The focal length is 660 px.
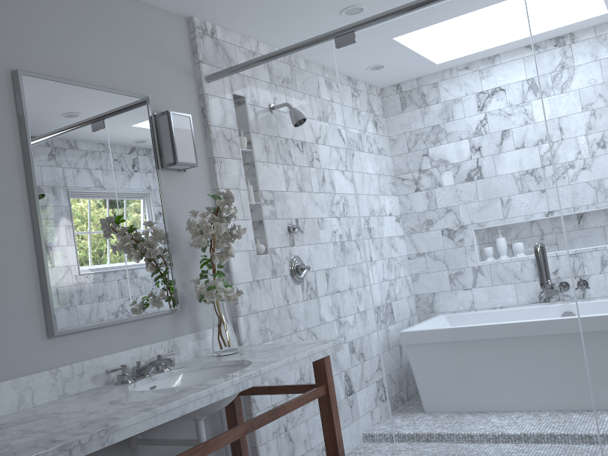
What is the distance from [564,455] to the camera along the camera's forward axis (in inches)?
184

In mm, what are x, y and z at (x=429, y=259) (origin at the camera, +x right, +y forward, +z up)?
(1300, 6954, -328)

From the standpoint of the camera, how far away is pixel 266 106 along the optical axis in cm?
722

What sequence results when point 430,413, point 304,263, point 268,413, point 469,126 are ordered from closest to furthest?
point 268,413
point 430,413
point 304,263
point 469,126

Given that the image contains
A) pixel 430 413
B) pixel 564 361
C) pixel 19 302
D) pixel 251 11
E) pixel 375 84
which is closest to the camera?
pixel 19 302

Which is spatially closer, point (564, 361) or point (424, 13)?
point (564, 361)

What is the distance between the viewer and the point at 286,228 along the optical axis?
645 centimetres

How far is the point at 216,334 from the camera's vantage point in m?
2.91

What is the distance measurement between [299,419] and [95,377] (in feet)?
11.4

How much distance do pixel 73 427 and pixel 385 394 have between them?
4.73m

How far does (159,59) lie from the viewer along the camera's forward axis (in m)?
3.14

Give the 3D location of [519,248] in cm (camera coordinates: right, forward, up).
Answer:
(208, 651, -20)

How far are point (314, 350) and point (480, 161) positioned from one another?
192 inches

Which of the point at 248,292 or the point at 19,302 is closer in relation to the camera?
the point at 19,302

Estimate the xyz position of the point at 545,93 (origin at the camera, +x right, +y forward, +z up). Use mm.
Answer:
(2509, 7060, 1393)

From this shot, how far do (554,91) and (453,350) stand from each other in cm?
305

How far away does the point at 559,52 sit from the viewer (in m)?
7.19

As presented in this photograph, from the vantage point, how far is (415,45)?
24.5 feet

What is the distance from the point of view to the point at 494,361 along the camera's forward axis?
5.58m

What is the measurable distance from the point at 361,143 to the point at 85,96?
5041 millimetres

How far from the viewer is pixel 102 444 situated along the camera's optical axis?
5.52 feet

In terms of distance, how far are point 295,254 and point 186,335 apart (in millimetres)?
3396

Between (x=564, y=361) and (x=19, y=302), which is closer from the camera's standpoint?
(x=19, y=302)
